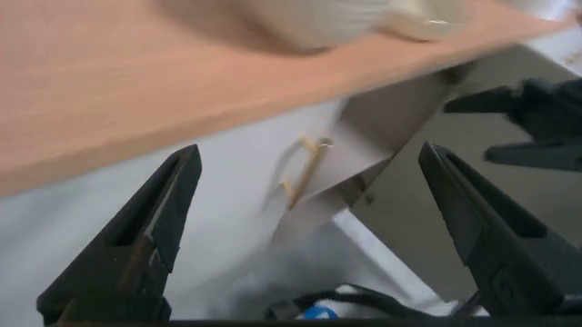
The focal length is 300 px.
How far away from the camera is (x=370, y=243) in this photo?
105.4 centimetres

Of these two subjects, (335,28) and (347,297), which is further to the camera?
(347,297)

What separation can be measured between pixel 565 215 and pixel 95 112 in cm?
74.0

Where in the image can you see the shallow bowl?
(427, 22)

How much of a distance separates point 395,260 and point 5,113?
43.80 inches

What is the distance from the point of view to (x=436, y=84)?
0.614 meters

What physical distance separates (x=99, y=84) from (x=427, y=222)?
31.17 inches

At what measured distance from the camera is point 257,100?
183 millimetres

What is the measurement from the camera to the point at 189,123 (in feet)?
0.513

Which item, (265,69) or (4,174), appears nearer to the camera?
(4,174)

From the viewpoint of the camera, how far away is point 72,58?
0.543 ft

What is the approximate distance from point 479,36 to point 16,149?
1.627 ft

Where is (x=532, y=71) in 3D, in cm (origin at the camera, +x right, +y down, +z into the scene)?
(40.3, -16.0, 48.4)

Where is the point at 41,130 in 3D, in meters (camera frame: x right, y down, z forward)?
(-0.111, -0.017, 0.131)

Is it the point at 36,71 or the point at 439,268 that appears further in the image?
the point at 439,268

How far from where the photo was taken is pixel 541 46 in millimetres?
487

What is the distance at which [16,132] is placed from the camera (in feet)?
0.416

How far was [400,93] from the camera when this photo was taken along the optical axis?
693 millimetres

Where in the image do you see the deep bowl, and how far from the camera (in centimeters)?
(317, 18), 20.9 centimeters
